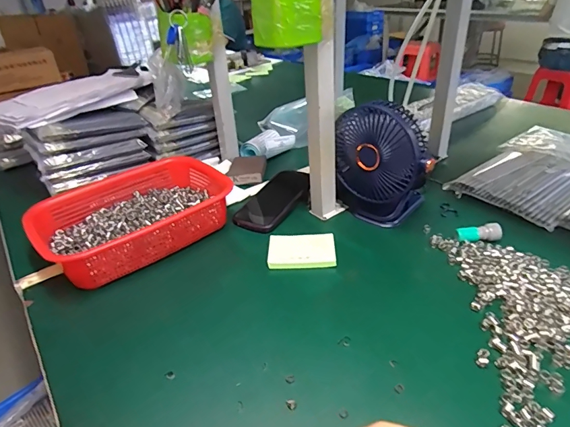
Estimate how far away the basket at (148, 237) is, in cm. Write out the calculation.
Edge pixels: (35, 252), (232, 183)
Real size ≈ 33.6 cm
Size in pixels = sqrt((232 - 35)^2 + (252 - 183)^2) = 209 px
Focal length ≈ 400 px
Distance from the camera = focal length * real size / size in pixels = 400 * 33.6 / 209 = 64.3 cm
